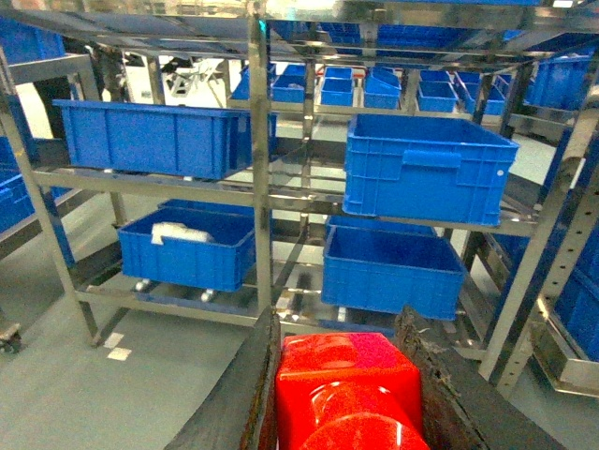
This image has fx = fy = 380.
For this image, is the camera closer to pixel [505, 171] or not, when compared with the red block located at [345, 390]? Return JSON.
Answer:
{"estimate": false}
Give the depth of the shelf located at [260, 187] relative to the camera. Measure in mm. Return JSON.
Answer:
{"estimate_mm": 895}
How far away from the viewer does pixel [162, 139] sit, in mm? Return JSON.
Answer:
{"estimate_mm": 959}
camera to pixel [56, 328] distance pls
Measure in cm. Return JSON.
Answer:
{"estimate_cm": 142.5}
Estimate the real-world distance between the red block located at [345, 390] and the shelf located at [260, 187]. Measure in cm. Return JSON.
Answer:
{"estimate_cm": 83.8}
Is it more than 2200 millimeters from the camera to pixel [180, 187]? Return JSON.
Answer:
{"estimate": false}
